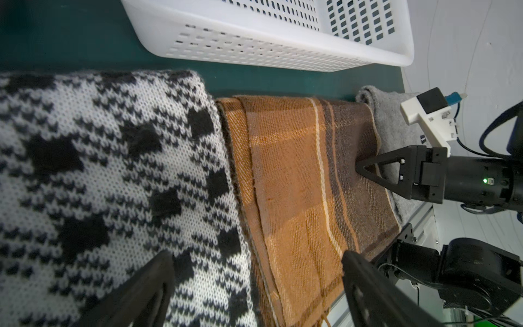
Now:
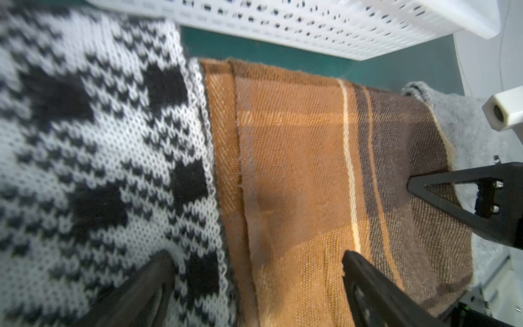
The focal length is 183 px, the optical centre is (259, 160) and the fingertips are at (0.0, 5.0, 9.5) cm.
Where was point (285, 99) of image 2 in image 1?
[278, 122]
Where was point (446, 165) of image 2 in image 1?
[376, 151]
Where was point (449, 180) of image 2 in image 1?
[375, 162]
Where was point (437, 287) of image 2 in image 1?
[379, 235]
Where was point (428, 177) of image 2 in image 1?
[364, 161]
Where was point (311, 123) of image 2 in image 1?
[295, 137]
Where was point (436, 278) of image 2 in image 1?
[378, 230]
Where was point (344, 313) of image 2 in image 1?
[321, 258]
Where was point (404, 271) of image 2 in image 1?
[356, 227]
